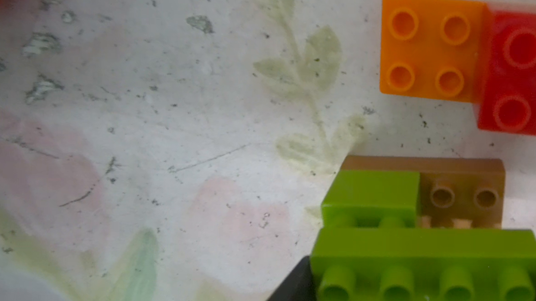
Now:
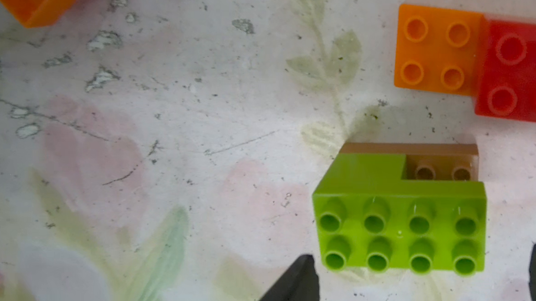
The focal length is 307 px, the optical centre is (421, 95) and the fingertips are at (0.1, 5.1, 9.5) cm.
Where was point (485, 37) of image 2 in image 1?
[488, 32]
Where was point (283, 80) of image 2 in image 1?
[251, 87]
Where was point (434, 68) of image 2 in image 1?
[428, 71]
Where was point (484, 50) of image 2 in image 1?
[488, 48]
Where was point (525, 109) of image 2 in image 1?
out of view
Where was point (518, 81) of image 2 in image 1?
[533, 88]
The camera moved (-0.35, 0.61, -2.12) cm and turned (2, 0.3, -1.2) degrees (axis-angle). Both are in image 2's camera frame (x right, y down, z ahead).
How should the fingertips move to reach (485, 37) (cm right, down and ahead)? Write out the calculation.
In image 1: (488, 32)
Lens distortion: small
Corrected for the turn = (488, 32) rotated by (-2, -0.3, 1.2) degrees = (487, 45)
Parallax in y = 45 - 37 = 8 px, too small to triangulate
Depth by eye: about 10.3 cm
Right of the camera: about 2.1 cm
Down from the camera: about -1.8 cm
Offset = (right, down, depth) - fingertips = (2.1, -1.8, 10.3) - (0.1, 5.1, 9.5) = (2.0, -6.9, 0.8) cm
Between the fingers? no
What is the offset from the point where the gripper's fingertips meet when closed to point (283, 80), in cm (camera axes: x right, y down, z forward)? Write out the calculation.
In image 1: (251, 87)
Lens distortion: small
Corrected for the turn = (251, 87) rotated by (-2, -0.3, 1.2) degrees = (249, 94)
Parallax in x = 249 - 283 = -34 px
Pixels from centre = 249 - 421 = -172 px
Depth = (focal length * move right - pixels from centre * move ahead) / parallax = (307 * (-0.35) - (-172) * (-2.12)) / (-34) = (-107.45 - 364.64) / (-34) = -472.09 / (-34) = 13.9 cm
Right of the camera = (x - centre x) * depth / focal length = (283 - 421) * 13.9 / 307 = -6.2 cm
Down from the camera = (y - centre y) * depth / focal length = (80 - 95) * 13.9 / 307 = -0.7 cm
Offset = (right, down, depth) - fingertips = (-6.2, -0.7, 13.9) - (0.1, 5.1, 9.5) = (-6.3, -5.8, 4.4) cm
Between the fingers? no
